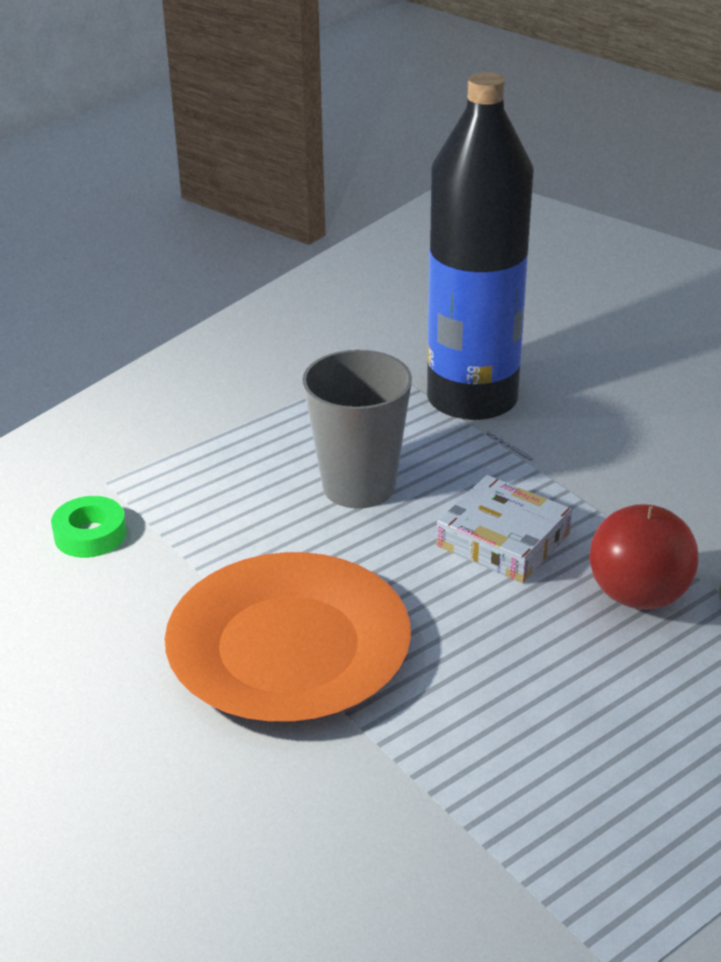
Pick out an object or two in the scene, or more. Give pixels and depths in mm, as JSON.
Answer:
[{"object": "plate", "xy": [287, 636], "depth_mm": 1046}]

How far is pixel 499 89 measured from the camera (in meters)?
1.129

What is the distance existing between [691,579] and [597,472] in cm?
19.8

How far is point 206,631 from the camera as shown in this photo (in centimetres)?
104.4

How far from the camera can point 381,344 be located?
1.399 meters

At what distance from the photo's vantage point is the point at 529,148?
374.4 cm

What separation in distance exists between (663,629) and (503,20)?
3829mm

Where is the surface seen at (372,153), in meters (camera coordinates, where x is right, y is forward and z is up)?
(0.032, 3.731, 0.891)

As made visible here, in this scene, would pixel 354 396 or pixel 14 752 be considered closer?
pixel 14 752

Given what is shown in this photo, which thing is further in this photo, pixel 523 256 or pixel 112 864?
pixel 523 256

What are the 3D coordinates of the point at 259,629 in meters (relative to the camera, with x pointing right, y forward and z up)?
(-0.078, 1.052, -0.114)

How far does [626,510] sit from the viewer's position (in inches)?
41.53

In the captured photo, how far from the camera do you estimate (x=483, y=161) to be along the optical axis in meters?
1.143

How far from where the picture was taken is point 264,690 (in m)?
1.000

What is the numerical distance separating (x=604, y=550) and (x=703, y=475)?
0.215m

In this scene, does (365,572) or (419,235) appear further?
(419,235)

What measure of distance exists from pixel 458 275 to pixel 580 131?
2.808m

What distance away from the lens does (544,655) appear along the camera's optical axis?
1.032 meters
